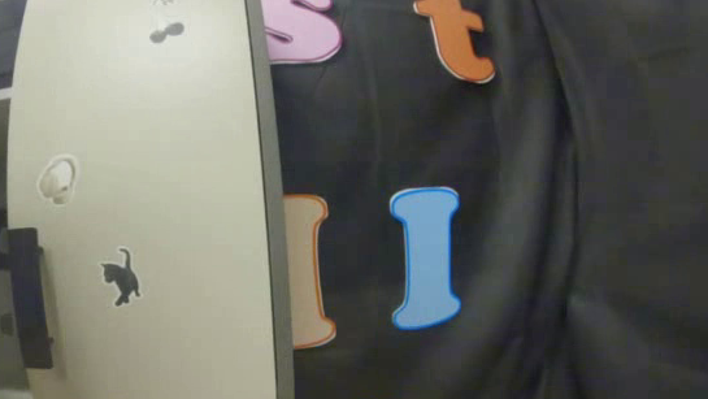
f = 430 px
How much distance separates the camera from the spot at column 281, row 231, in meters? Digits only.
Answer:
0.399
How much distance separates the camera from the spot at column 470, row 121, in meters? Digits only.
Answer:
0.906
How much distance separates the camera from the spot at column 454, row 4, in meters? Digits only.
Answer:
0.951
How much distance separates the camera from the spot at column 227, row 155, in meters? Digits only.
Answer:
0.395
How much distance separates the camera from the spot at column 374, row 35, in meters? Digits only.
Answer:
0.881
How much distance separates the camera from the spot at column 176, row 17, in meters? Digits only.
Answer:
0.403
